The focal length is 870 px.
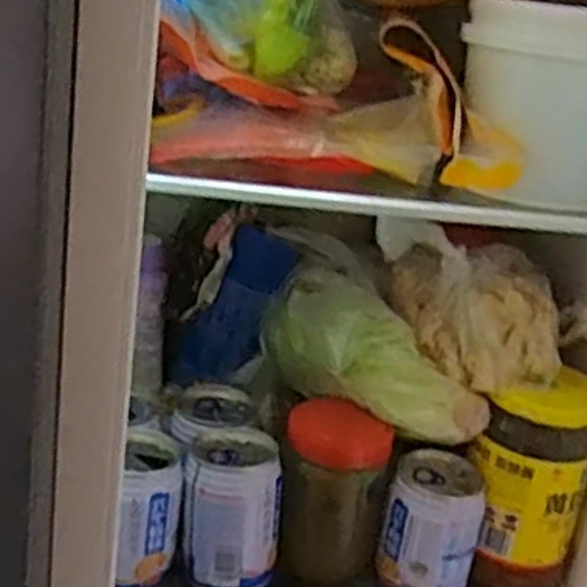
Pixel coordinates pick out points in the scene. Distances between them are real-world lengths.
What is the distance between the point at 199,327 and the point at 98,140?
397 millimetres

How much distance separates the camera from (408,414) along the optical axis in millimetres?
582

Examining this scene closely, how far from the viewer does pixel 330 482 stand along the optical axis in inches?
22.93

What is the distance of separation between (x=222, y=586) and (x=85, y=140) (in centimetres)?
33.2

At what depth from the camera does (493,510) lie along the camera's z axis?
59.9 centimetres

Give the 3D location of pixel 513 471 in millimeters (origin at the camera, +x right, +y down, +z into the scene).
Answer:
(147, 119, 588)

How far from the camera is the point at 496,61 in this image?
56.9cm

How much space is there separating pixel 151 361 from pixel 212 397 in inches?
4.36

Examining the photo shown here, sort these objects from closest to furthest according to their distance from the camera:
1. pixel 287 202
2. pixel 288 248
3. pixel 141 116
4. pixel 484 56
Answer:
1. pixel 141 116
2. pixel 287 202
3. pixel 484 56
4. pixel 288 248

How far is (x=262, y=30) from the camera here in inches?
21.56

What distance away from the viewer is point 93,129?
352 mm

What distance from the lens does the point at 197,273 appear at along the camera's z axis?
2.365ft

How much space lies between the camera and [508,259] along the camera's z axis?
2.078 feet

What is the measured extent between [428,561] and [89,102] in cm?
38.4

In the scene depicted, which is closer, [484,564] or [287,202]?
[287,202]

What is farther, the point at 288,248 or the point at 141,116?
the point at 288,248

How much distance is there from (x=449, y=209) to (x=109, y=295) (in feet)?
0.793

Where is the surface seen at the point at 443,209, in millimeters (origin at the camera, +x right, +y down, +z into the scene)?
(92, -51, 535)

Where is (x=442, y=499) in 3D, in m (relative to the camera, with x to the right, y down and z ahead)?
(0.098, 0.137, 0.581)

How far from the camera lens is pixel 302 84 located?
0.585 metres

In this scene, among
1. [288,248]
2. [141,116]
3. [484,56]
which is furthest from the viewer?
[288,248]

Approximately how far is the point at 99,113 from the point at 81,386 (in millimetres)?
122
